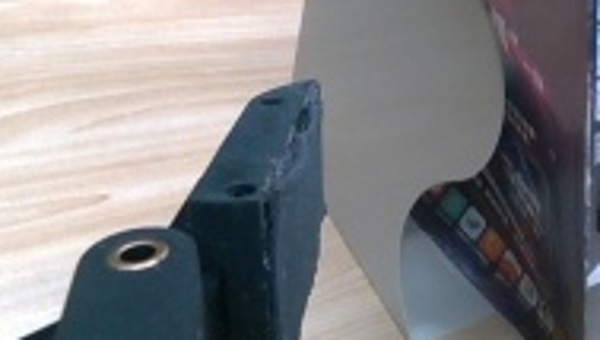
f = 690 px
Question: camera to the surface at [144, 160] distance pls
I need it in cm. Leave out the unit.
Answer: 36.5

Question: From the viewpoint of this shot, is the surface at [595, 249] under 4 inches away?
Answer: no

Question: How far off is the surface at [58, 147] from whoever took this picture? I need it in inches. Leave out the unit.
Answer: 14.3

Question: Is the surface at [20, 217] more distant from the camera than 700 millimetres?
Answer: no

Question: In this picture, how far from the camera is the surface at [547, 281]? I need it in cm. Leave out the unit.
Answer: 27.6

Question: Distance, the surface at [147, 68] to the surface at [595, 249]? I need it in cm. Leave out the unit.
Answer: 28.6

